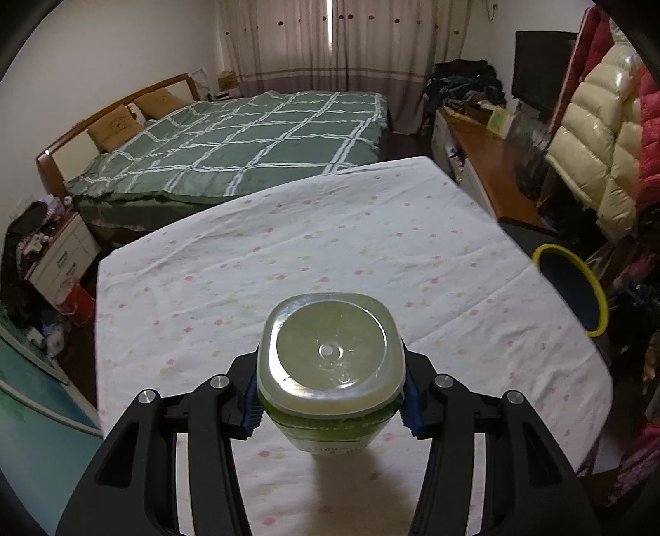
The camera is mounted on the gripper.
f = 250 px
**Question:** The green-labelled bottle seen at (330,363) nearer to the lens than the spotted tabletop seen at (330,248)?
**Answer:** Yes

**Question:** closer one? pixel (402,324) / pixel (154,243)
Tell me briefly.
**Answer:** The nearer one is pixel (402,324).

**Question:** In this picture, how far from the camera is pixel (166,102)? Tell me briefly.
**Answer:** It's about 159.3 cm away.

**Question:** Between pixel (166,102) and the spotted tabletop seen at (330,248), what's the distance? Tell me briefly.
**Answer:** 248.4 cm or so.

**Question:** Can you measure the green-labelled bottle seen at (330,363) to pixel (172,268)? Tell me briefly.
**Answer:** Roughly 30.8 cm in a straight line.

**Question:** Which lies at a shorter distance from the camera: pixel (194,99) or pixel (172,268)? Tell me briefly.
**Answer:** Pixel (172,268) is closer.

